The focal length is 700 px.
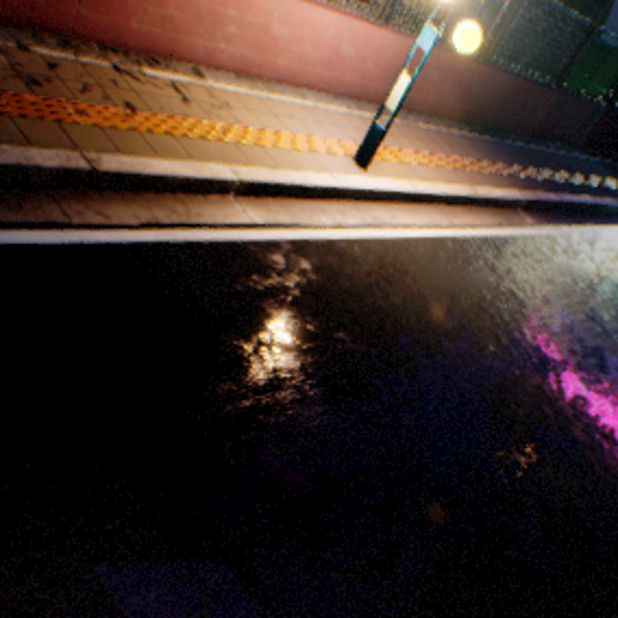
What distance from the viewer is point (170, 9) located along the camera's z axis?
25.2 ft

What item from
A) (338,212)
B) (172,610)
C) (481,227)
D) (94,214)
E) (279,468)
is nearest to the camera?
(172,610)

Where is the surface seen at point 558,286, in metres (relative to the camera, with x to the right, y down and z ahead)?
(3.43, -0.31, 9.16)

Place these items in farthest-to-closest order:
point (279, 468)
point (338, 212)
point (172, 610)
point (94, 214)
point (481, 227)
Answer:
point (481, 227) > point (338, 212) > point (94, 214) > point (279, 468) > point (172, 610)

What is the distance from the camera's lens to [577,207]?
12117 mm

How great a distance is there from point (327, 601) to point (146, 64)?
5.87m

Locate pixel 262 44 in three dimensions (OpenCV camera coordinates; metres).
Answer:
(-0.42, -2.92, 8.55)

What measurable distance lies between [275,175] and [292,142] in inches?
37.9

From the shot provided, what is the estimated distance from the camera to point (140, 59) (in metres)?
7.75

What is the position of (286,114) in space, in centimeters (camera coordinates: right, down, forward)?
(-16, -219, 859)

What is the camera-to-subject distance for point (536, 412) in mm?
6411

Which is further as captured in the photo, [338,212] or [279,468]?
[338,212]

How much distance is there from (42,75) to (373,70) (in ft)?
15.1

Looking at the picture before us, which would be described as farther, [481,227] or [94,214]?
[481,227]

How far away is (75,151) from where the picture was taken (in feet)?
19.5

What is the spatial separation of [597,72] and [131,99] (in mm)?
40549

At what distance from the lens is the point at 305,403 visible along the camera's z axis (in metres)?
5.10

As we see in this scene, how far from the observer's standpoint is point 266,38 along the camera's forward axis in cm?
852

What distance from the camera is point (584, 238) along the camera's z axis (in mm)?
11362

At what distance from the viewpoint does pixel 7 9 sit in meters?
6.87

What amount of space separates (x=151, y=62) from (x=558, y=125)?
9190mm

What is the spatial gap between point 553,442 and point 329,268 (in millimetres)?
2678
